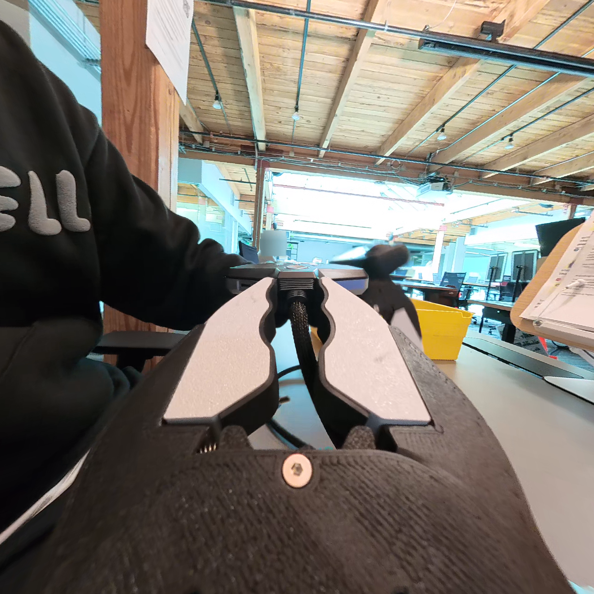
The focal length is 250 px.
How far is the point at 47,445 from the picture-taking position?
0.21m

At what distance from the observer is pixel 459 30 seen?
2.56 meters

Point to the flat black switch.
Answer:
(257, 273)

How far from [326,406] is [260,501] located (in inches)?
1.27

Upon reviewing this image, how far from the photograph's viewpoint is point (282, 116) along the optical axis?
14.343 feet

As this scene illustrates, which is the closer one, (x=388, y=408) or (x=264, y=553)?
(x=264, y=553)

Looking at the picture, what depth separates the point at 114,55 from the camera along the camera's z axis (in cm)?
76.0

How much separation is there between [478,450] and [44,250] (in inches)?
13.60

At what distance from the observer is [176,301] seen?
377 mm

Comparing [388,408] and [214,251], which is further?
[214,251]

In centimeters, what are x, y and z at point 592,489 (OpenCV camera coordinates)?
(24.9, 16.3, 21.0)

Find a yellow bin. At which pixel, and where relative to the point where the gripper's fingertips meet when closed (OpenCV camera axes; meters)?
(440, 331), offset (0.278, 0.074, 0.338)

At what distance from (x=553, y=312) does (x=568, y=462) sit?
0.26 metres

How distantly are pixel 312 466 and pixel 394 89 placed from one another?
477.5cm

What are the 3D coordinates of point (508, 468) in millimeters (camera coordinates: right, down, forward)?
(46, 37, 54)

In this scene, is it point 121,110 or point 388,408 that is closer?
point 388,408

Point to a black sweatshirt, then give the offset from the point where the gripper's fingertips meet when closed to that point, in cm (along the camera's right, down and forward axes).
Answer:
[64, 257], offset (-23.9, -3.3, 11.2)

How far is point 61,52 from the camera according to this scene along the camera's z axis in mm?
2566

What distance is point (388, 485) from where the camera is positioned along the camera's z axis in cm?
4.8

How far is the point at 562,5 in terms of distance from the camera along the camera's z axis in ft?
7.44
